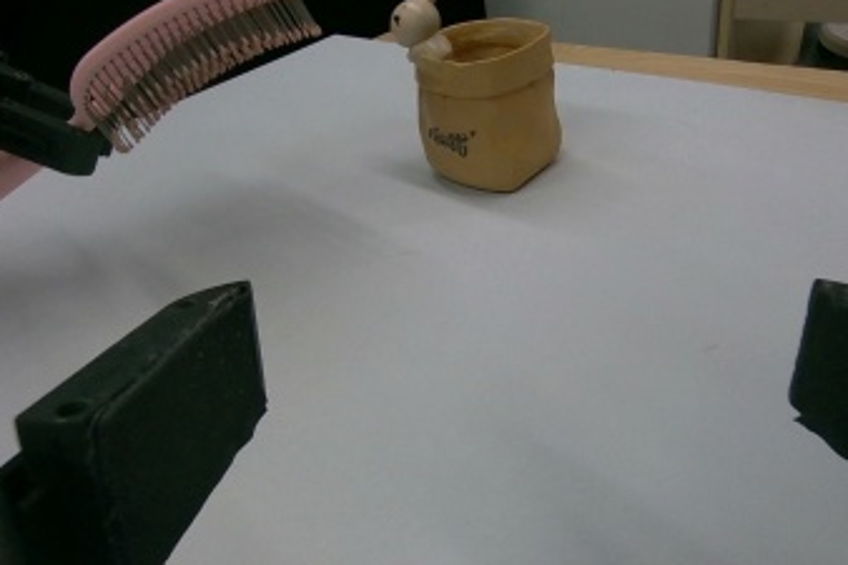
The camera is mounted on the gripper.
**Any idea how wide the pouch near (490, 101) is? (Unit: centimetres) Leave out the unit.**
7.4

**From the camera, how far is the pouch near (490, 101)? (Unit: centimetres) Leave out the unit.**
27.9

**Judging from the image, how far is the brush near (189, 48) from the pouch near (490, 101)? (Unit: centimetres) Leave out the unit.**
14.5

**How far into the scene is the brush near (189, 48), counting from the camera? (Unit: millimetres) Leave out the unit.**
253

